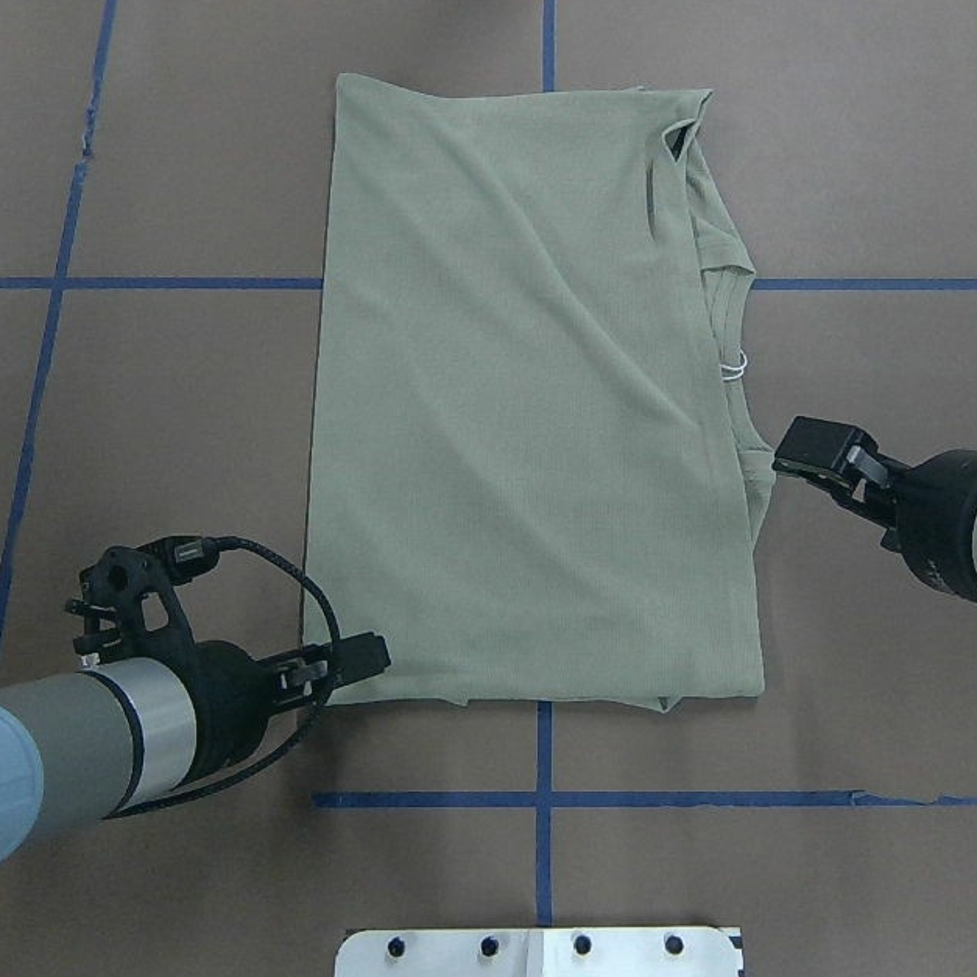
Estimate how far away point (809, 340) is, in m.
0.886
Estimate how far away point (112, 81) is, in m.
0.973
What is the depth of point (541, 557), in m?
0.802
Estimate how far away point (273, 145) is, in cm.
94.0
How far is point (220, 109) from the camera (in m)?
0.952
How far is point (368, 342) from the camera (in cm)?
86.3
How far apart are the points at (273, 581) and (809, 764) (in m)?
0.409
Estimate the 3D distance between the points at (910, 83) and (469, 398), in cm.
49.2
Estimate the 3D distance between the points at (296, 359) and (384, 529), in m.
0.167
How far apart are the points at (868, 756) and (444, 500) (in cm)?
35.6
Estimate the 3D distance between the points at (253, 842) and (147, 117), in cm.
60.7
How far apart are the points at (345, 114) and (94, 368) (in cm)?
30.0
